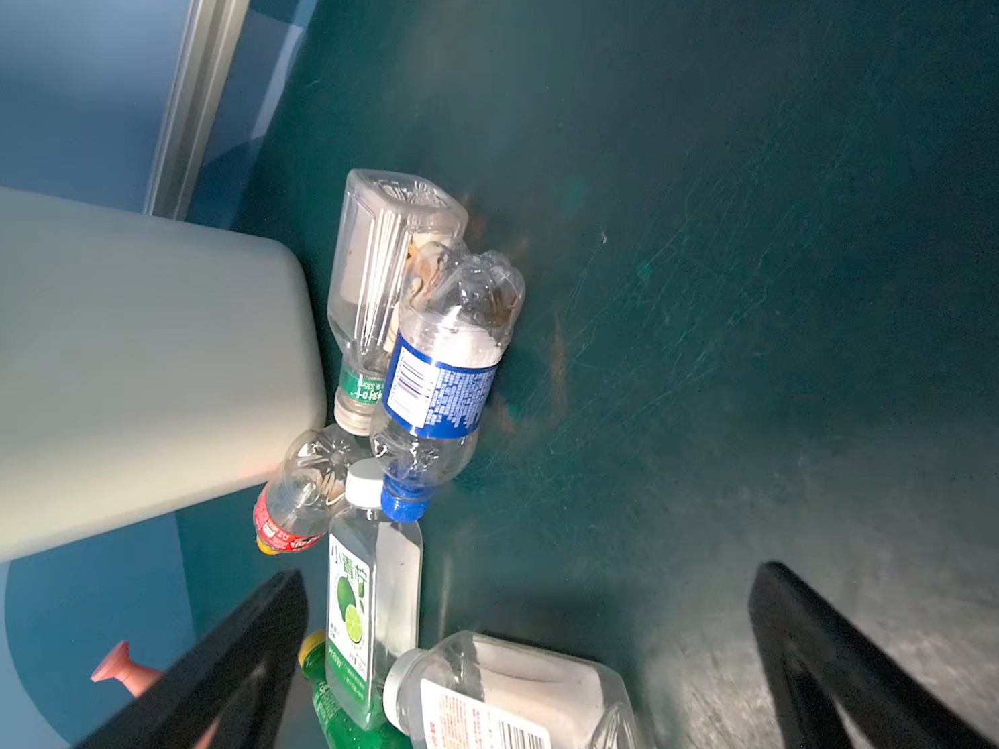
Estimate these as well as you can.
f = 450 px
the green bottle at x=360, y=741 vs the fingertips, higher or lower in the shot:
lower
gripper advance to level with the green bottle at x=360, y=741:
95 mm
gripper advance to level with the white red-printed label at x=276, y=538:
181 mm
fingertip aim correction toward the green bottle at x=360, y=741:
103 mm left and 279 mm down
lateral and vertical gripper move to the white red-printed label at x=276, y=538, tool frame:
179 mm left and 197 mm down
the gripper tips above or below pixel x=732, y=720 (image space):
above
